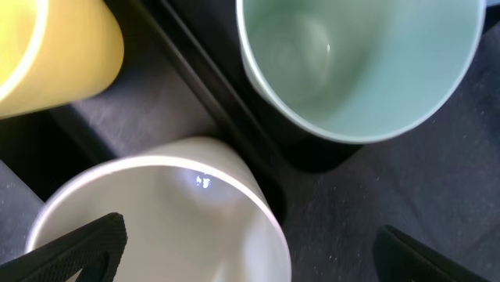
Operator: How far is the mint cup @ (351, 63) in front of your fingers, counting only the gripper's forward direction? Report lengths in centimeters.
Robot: 7.8 centimeters.
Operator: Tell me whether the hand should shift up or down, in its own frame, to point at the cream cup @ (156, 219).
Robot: Down.
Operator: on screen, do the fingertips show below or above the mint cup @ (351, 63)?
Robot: Below.
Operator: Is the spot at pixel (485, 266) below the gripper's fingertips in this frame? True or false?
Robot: True.
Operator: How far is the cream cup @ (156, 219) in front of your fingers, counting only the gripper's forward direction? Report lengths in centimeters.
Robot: 3.7 centimeters.
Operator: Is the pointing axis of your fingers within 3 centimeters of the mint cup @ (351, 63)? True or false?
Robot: False.
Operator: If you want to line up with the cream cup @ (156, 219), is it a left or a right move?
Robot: Left.
